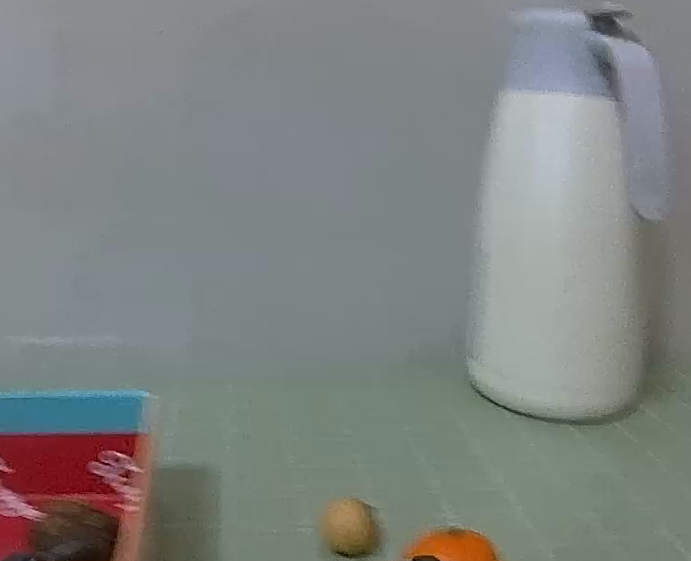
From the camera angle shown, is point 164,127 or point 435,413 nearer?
point 435,413

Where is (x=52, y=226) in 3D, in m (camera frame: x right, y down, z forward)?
(-0.227, -0.047, 0.520)

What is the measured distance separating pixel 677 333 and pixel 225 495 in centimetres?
45.4

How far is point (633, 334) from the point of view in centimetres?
46.1

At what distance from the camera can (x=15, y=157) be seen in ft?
1.663

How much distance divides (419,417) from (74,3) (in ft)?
1.315

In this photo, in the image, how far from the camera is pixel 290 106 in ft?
1.733

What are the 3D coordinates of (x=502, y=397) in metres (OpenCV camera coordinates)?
(0.110, 0.078, 0.477)

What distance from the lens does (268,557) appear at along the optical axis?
301mm

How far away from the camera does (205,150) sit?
0.526 meters

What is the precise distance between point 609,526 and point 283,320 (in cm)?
30.7

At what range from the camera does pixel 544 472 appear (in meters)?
0.393

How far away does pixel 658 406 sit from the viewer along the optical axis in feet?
1.617

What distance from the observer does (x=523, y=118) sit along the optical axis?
0.445 m

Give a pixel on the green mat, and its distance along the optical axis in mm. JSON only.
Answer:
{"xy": [646, 548], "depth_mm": 314}

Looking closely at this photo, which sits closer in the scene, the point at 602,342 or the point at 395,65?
the point at 602,342

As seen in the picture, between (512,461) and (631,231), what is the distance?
0.167m

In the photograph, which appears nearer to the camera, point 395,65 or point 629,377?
point 629,377
